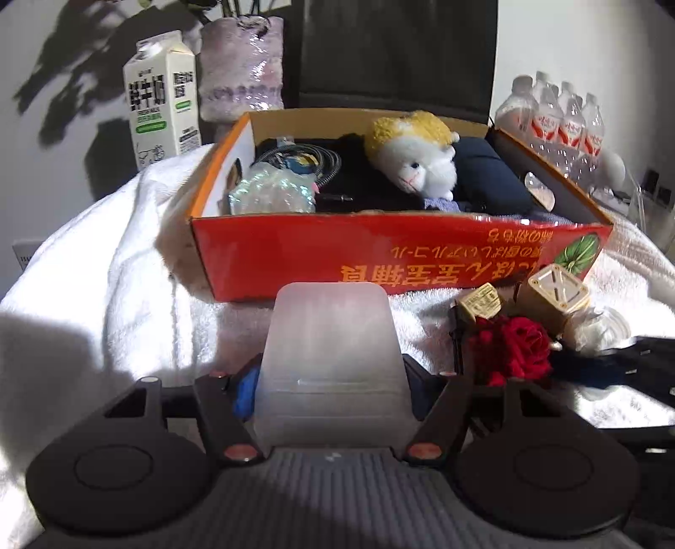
1. What is the distance between the camera and the point at (206, 320)? (in cm) Tell me briefly.
It's about 18.8 centimeters away.
2. How far from the point at (361, 293) is the point at (206, 320)? (in cm) Tell me briefly.
My estimate is 10.3 centimeters.
3. how much further is the point at (166, 237) than the point at (560, 319) from the cam
(in cm) Tell me briefly.
It's 5.4 centimeters deeper.
4. camera to the point at (172, 194) distance pls
(in cm) Tell me briefly.
Roughly 22.4 centimeters from the viewpoint.
5. For this image, determine the depth of the point at (426, 200). (in cm) Tell me briefly.
The point at (426, 200) sits about 26.1 centimeters away.
6. Depth of the point at (361, 293) from the viewer? (in cm) Tell me briefly.
That's 15.2 centimeters.
